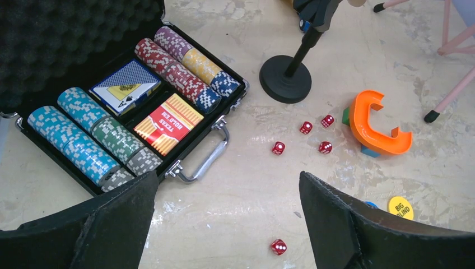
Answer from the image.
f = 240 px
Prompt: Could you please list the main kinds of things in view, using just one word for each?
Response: Case, chips, cards, dice

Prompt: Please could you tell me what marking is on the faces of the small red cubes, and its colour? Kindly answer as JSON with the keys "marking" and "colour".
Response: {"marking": "dots", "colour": "white"}

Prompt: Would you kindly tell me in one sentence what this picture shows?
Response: An open black case holding poker chips and two decks of cards sits on a pale floor, with red dice, an orange curved object and a round black base nearby.

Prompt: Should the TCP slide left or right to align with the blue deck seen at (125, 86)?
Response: Left

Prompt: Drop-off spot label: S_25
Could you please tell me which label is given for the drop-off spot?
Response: The drop-off spot is labelled S_25.

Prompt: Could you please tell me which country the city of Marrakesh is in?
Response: Morocco

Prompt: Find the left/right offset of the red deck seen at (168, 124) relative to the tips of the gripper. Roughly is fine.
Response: Left 4 inches

